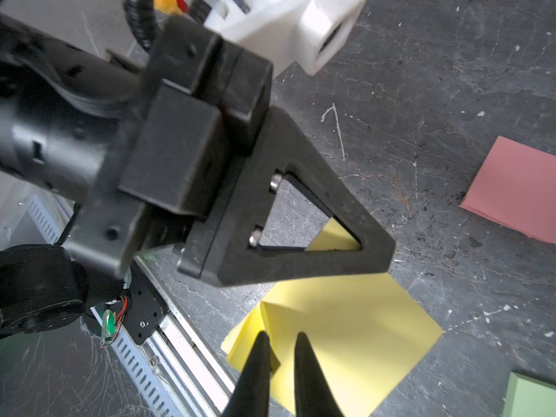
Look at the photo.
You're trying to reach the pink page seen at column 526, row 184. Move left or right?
It's right for the pink page seen at column 526, row 184.
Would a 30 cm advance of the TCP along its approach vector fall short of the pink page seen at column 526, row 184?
no
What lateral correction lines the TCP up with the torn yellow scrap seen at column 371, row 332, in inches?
1.6 in right to line up with the torn yellow scrap seen at column 371, row 332.
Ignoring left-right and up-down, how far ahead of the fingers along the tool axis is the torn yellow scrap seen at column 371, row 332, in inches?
About 0.5 in along the axis.
